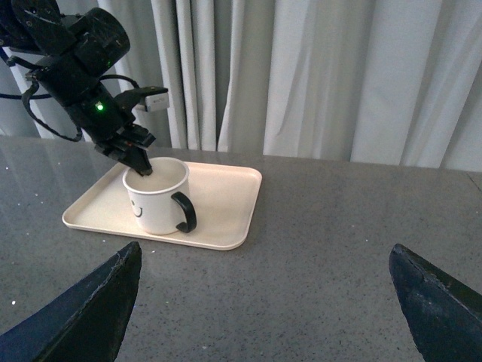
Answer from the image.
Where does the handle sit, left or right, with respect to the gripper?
left
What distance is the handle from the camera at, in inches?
about 17.5 in
